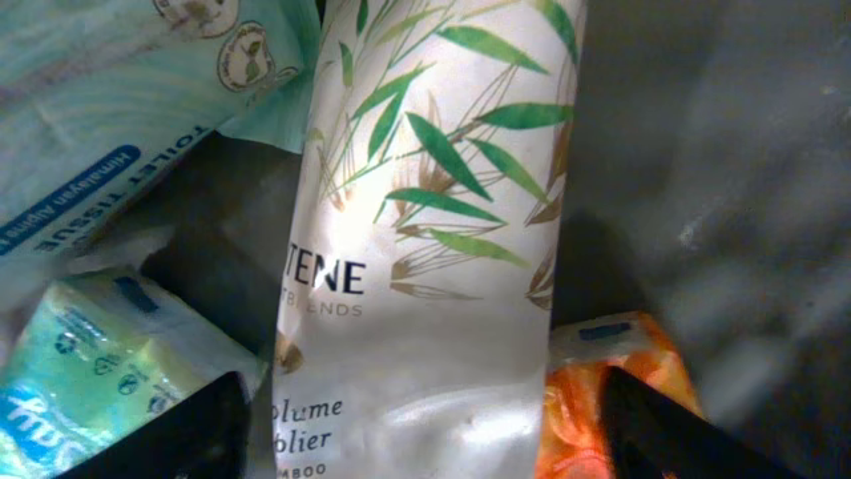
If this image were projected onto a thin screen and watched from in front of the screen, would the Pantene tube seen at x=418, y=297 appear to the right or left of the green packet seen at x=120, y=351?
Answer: Right.
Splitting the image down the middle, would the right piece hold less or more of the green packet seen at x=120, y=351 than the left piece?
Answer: Less.
